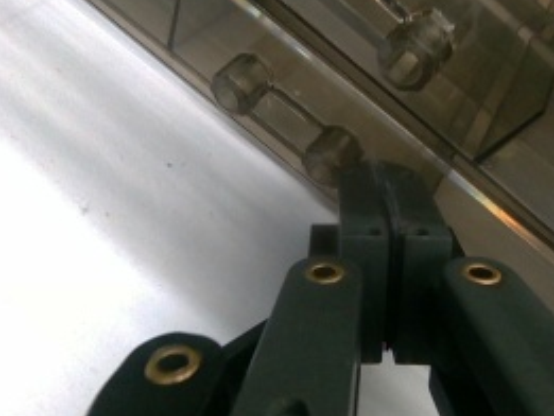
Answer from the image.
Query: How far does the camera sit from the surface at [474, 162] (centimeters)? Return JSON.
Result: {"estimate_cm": 8.6}
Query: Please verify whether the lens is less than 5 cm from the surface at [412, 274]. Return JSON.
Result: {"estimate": false}
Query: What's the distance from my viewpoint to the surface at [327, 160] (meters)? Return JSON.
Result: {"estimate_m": 0.104}
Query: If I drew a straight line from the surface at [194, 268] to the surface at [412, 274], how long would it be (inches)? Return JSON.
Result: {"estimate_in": 1.9}
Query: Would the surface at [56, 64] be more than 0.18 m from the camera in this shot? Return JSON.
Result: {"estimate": false}
